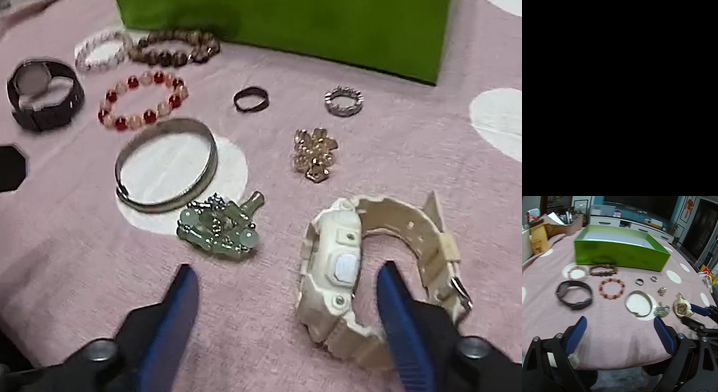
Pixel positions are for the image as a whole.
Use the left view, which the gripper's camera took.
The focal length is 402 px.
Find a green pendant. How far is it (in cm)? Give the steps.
Position in the image: (219, 232)
Edge pixels: (215, 257), (222, 198)
Span in the image = √((222 - 215)² + (257 - 198)²) = 59 px
Physical span ≈ 2.6 cm
Depth = focal length × physical span / span in the image = 402 × 2.6 / 59 = 17.7 cm
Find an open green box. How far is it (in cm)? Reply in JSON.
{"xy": [294, 0], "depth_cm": 24.3}
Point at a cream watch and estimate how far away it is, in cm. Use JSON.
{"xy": [352, 268], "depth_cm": 12.1}
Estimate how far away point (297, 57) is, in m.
0.272
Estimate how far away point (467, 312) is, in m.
0.125
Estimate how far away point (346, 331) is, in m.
0.117
